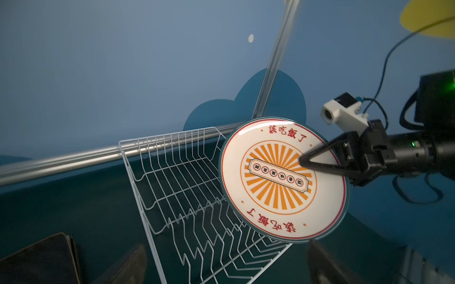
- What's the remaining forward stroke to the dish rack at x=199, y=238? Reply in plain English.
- To be level with the dish rack, the gripper must still advance 215 millimeters.
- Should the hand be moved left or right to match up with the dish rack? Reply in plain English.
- The dish rack lies to the gripper's left.
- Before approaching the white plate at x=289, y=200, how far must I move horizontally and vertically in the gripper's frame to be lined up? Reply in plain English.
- The in-plane displacement from the gripper axis to the white plate at x=289, y=200 amounts to 102 millimeters right and 73 millimeters down.
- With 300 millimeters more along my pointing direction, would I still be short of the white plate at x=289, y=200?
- no
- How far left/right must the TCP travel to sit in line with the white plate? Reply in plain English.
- Seen from the wrist camera, the white plate is offset from the fingertips by 102 millimeters right.
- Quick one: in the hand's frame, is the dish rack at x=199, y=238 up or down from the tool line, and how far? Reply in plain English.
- The up/down offset of the dish rack at x=199, y=238 from the tool axis, in the gripper's own frame, is 261 millimeters down.
